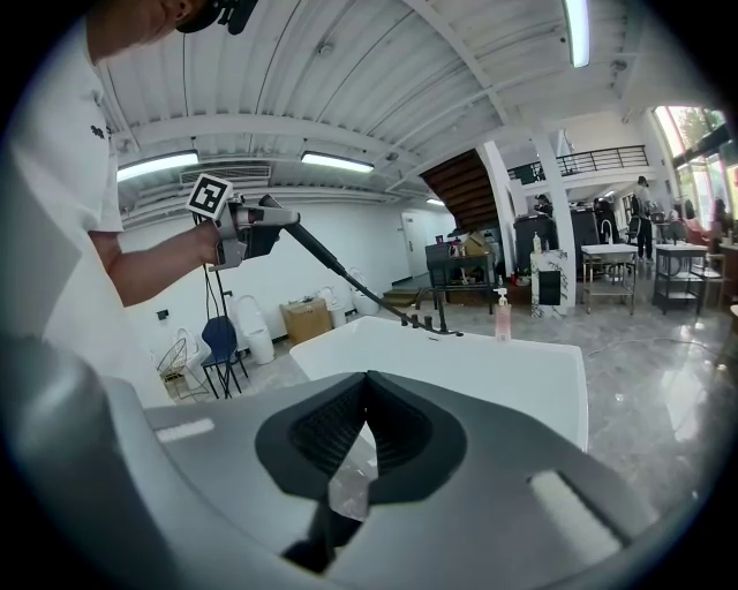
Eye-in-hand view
Can you see the bathtub? Write 1 for yes and 0 for no.
Answer:
1
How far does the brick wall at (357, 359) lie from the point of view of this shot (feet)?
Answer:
no brick wall visible
